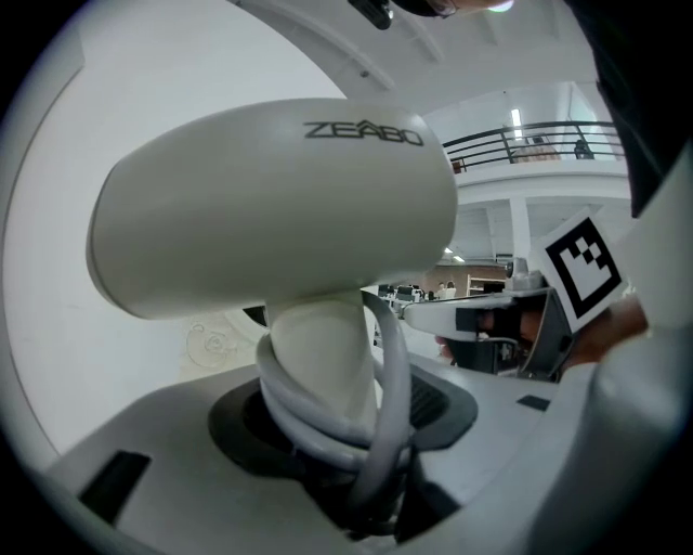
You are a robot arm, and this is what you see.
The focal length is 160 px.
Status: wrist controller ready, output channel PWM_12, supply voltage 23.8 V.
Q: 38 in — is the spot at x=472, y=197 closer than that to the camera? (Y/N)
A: N
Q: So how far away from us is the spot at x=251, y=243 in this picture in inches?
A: 2.1
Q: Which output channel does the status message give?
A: The output channel is PWM_12.
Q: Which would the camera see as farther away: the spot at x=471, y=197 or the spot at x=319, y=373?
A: spot at x=471, y=197
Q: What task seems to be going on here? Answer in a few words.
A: Possibly handling a white corded appliance
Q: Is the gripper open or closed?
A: Can't tell from this view
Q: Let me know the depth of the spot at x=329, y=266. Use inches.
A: 2.6
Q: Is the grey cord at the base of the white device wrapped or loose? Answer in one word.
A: Wrapped
